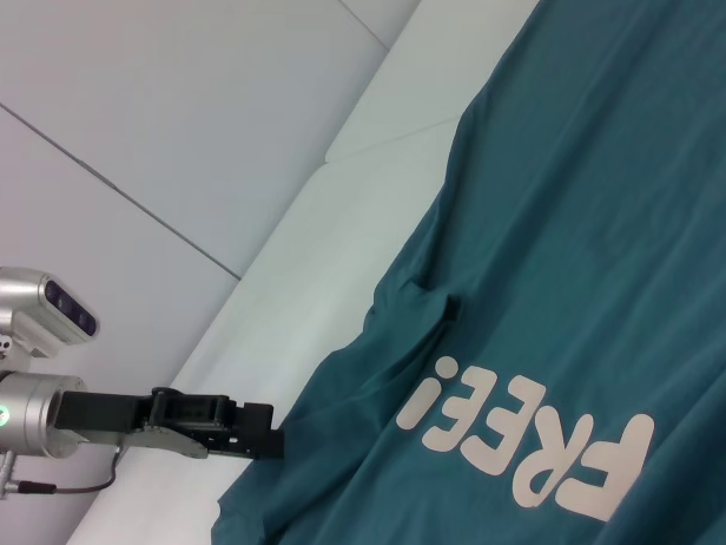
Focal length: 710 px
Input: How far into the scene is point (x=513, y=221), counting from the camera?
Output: 45.6 cm
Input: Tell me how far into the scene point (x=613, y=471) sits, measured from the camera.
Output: 29.8 cm
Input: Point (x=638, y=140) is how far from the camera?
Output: 42.5 cm
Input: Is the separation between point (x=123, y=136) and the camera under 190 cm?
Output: yes
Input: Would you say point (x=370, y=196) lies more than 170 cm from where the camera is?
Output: no
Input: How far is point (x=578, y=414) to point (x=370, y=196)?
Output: 42.1 cm
